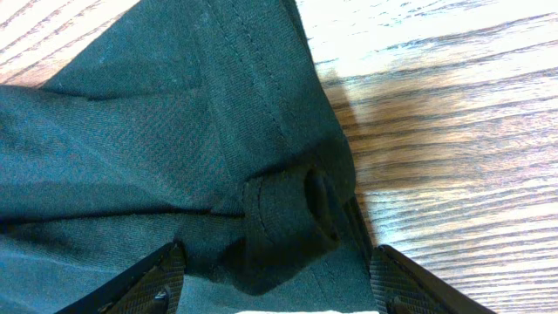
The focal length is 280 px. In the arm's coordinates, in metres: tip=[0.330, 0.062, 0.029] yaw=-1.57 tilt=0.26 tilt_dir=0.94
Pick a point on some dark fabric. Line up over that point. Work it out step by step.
Dark fabric: at (175, 143)
Where the gripper would land: (278, 251)
Error right in the image: about -0.049 m
Error up in the image: about 0.031 m
Image right, in the arm's axes = (cos(yaw), sin(yaw)) = (cos(-1.57), sin(-1.57)) = (0.001, -1.000)
Image up, in the arm's axes = (-sin(yaw), cos(yaw)) = (1.000, 0.001)
Move = error right * image right + error up * image up = -0.049 * (0.001, -1.000) + 0.031 * (1.000, 0.001) = (0.031, 0.049) m
New position = tip + move = (0.330, 0.062) + (0.031, 0.049) = (0.361, 0.111) m
Length of the move = sqrt(0.031^2 + 0.049^2) = 0.058 m
Lined up already (within 0.02 m)? 0.058 >= 0.02, so no
